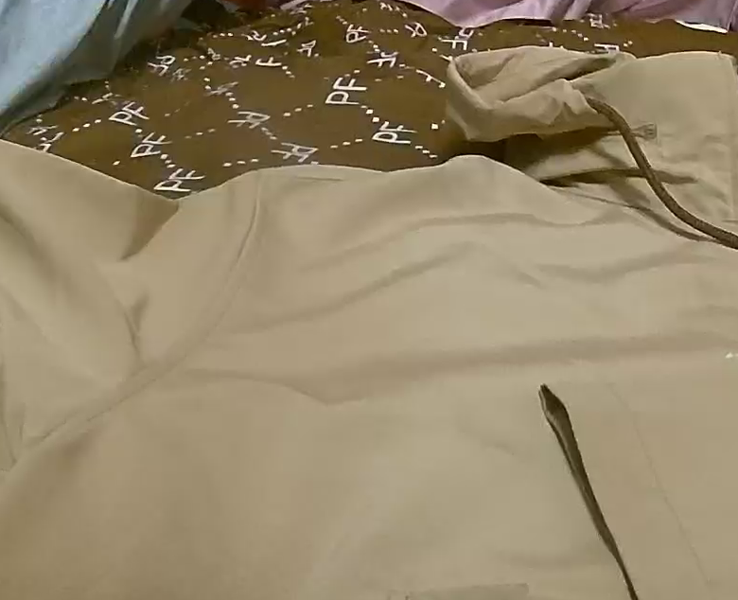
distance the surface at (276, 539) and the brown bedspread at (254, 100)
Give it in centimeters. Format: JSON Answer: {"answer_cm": 42.4}
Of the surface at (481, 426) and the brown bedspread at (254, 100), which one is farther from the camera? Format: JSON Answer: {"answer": "brown bedspread at (254, 100)"}
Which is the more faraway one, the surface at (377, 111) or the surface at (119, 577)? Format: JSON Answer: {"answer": "surface at (377, 111)"}
